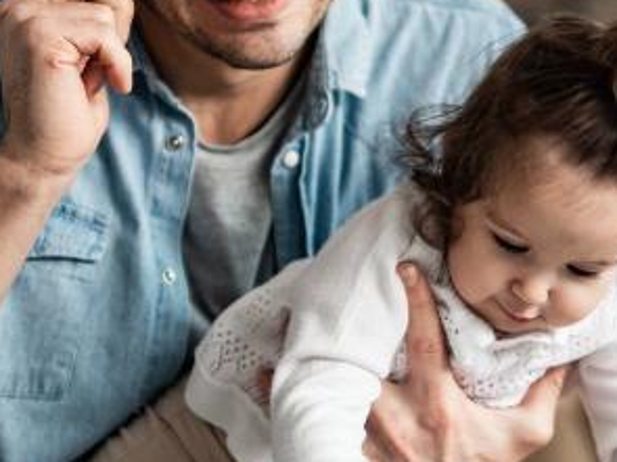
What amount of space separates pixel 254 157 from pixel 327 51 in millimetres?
109

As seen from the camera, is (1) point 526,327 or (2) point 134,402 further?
(2) point 134,402

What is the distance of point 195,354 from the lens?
5.29ft

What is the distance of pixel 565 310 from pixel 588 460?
129cm

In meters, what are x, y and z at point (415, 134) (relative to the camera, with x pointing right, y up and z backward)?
(0.08, 0.07, -1.53)

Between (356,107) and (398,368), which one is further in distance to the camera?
(356,107)

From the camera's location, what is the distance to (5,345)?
168 centimetres

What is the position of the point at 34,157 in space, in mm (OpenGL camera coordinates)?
(-191, 51, -1497)

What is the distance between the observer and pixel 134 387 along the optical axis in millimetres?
1705

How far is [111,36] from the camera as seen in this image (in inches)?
59.0

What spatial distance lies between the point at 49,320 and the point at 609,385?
47 centimetres

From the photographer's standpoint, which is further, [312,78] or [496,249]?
[312,78]

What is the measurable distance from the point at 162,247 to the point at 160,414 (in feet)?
0.49

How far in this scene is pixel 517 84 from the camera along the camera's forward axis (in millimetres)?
1371

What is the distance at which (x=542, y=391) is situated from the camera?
60.8 inches

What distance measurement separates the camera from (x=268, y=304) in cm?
150

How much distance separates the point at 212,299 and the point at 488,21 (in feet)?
1.23

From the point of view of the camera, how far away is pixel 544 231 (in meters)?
1.33

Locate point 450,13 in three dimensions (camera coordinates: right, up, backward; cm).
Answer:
(13, 20, -190)

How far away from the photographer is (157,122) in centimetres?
172

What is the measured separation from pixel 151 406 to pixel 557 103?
19.6 inches
